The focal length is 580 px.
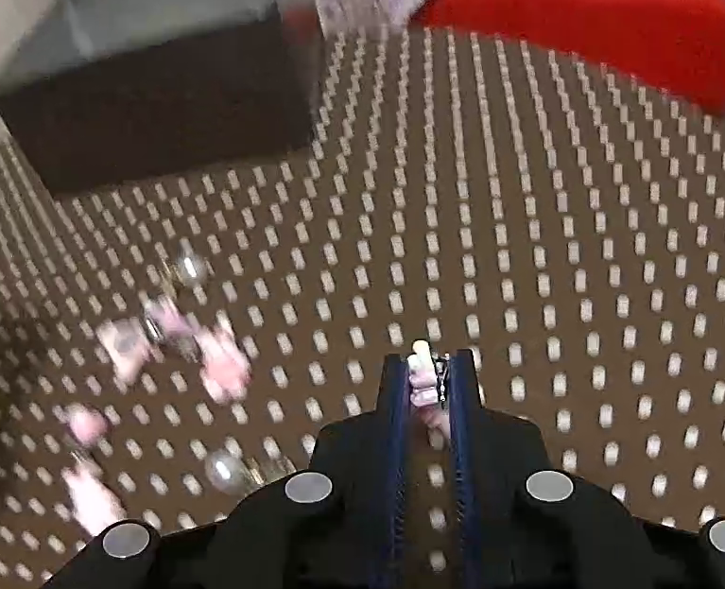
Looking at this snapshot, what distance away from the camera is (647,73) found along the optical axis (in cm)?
108.5

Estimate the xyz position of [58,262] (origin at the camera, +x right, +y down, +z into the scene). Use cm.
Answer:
(-13.6, -1.1, 23.5)

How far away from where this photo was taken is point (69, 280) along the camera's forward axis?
8.91 inches

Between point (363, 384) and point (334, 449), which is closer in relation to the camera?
point (334, 449)

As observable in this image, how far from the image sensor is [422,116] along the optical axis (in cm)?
24.4

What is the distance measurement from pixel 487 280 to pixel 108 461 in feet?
0.453

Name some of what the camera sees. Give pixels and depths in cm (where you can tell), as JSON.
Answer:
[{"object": "tabletop", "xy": [624, 269], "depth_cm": 17.8}, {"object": "small pink-and-white charm", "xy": [425, 369]}, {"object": "dark box", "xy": [161, 90], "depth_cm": 21.6}]

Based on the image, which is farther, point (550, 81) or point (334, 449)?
point (550, 81)

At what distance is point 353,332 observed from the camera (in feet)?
0.613

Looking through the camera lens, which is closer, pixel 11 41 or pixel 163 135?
pixel 163 135

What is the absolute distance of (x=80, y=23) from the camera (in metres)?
0.235

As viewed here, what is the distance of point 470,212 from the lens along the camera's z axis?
0.206m

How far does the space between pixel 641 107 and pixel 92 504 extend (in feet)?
0.847

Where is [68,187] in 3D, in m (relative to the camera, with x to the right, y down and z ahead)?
(-0.146, -0.049, 0.259)

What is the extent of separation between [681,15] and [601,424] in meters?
1.147

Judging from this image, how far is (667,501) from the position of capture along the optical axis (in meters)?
0.132

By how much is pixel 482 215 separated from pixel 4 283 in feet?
0.699

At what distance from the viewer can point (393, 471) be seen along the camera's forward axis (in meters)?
0.085
